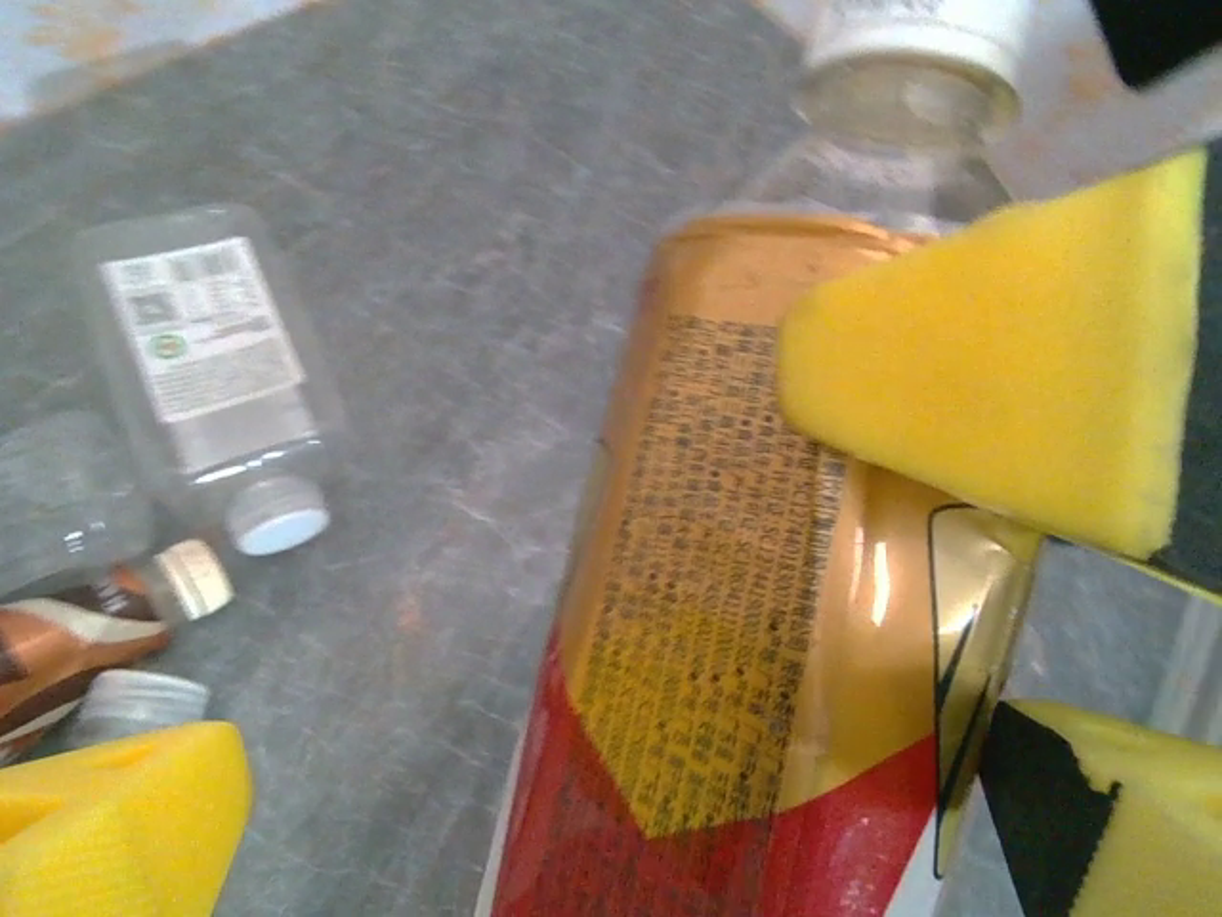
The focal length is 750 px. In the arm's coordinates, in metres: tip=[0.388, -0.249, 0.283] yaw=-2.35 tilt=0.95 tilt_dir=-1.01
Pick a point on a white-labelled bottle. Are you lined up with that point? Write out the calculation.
White-labelled bottle: pixel (201, 354)
Going straight down, the gripper lands at: (611, 738)
Gap right in the picture ~ -0.121 m
Gap up in the picture ~ 0.178 m
Picture right, in the arm's axes = (cos(yaw), sin(yaw)) = (cos(-2.35), sin(-2.35)) = (-0.703, -0.711)
Picture up, in the arm's axes = (-sin(yaw), cos(yaw)) = (0.711, -0.703)
Move = gap right * picture right + gap up * picture up = -0.121 * (-0.703, -0.711) + 0.178 * (0.711, -0.703) = (0.212, -0.039) m
Target = tip + move = (0.388, -0.249) + (0.212, -0.039) = (0.600, -0.288) m
Distance to move = sqrt(0.212**2 + (-0.039)**2) = 0.216 m
Lined up (within 0.02 m)? 0.216 >= 0.02, so no
